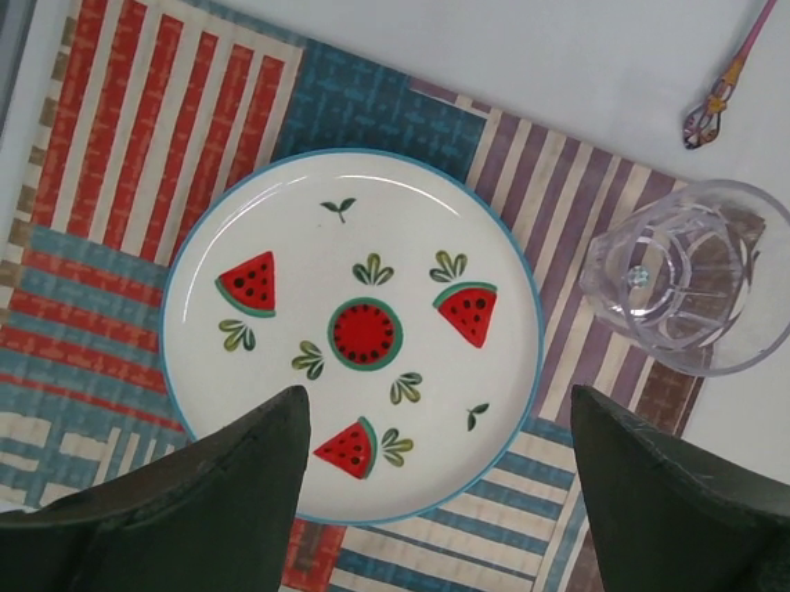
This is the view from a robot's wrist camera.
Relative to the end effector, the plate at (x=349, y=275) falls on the left.
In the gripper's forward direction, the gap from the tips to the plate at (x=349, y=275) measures 13.6 centimeters.
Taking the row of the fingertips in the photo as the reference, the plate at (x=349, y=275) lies above it.
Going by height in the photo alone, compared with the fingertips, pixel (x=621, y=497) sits lower.
